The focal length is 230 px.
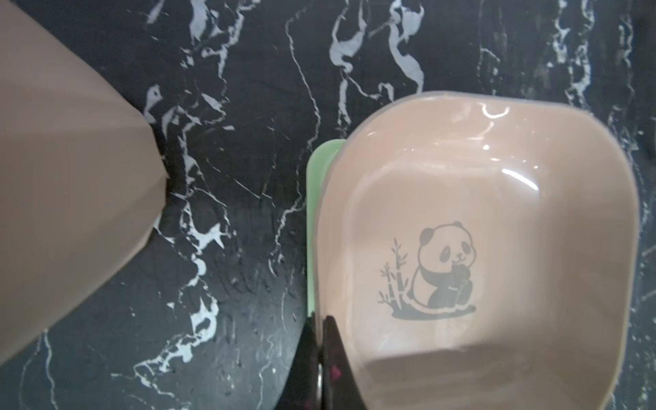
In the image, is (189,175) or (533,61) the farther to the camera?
(533,61)

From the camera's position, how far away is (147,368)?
0.470 feet

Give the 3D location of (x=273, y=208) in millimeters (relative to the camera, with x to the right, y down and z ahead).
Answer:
(-30, 5, 147)

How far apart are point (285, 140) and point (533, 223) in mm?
176

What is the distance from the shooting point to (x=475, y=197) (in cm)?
15.3

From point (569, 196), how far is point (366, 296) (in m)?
0.142

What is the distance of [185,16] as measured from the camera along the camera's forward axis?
13.3 cm

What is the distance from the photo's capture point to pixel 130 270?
5.45 inches

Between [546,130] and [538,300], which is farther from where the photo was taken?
[538,300]

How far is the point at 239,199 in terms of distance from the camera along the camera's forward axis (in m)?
0.144

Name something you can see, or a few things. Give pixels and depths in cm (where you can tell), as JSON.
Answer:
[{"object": "pink tray", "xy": [496, 212], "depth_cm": 15.8}, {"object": "electronic scale", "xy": [317, 184]}]

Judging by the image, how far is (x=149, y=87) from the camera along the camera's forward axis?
0.133 metres

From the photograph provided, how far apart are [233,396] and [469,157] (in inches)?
8.26

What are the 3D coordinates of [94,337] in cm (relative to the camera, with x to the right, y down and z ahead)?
(-13.6, 7.8, 13.8)

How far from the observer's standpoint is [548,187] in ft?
0.486

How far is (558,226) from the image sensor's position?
15.2 cm

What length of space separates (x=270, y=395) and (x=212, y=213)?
0.397 feet

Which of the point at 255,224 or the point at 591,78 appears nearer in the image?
the point at 255,224
